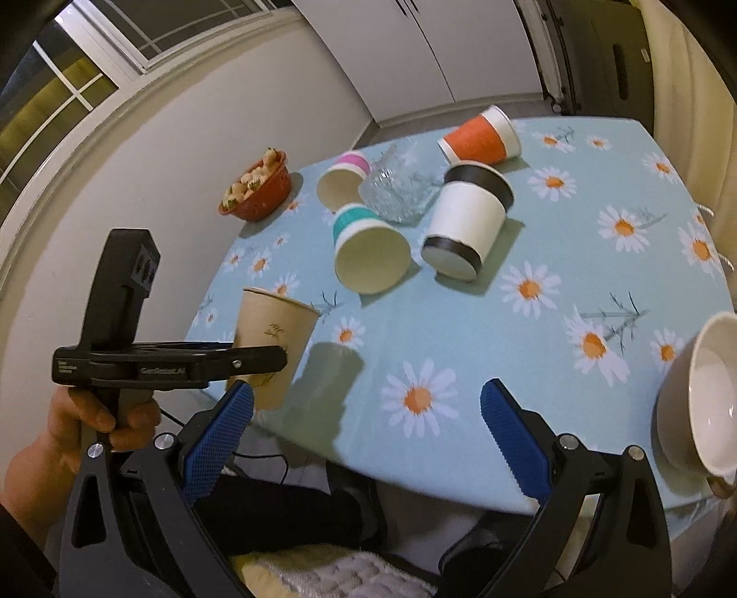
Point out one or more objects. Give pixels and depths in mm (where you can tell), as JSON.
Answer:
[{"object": "pink cup", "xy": [343, 177], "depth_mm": 345}, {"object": "glass", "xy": [395, 188]}, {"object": "red bowl", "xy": [258, 193], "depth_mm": 474}, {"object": "orange cup", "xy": [479, 137], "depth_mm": 266}, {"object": "daisy tablecloth", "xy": [460, 359], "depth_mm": 217}, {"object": "black-banded cup", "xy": [469, 226], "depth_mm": 212}]

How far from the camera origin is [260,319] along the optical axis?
7.76 inches

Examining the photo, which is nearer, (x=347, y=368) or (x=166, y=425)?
(x=347, y=368)

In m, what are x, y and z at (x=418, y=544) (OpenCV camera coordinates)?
(0.118, 0.525, 0.446)

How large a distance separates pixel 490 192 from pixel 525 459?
8.39 inches

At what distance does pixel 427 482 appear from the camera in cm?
17.9

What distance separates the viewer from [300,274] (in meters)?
0.378

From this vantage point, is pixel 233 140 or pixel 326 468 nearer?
pixel 326 468

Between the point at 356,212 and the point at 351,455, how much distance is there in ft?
0.776

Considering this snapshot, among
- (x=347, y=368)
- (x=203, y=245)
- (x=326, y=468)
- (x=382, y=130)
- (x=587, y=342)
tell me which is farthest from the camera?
(x=382, y=130)

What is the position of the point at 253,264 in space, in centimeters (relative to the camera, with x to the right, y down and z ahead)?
(-19.5, -7.1, 46.4)

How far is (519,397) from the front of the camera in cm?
17.8

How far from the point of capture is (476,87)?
106.7 cm

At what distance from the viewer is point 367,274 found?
0.273m

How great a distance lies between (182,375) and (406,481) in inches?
6.87

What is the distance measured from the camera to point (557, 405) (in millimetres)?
160

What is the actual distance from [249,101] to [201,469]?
1169 millimetres

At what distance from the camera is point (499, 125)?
0.249 metres
